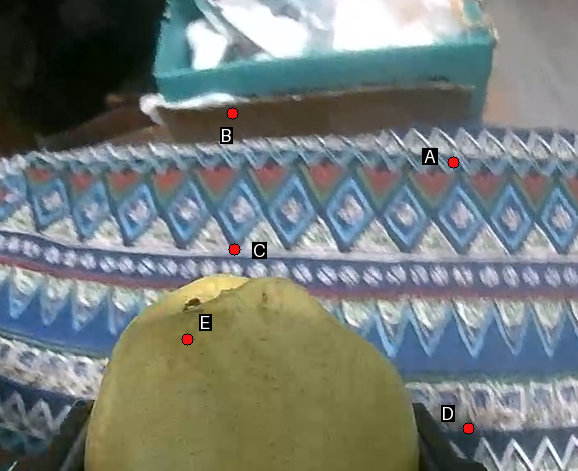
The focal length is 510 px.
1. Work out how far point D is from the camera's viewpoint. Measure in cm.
24.2
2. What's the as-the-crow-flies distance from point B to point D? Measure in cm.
38.5
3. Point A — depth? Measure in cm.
32.4
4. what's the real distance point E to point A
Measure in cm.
28.0
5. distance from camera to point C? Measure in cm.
31.9
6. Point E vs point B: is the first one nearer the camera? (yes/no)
yes
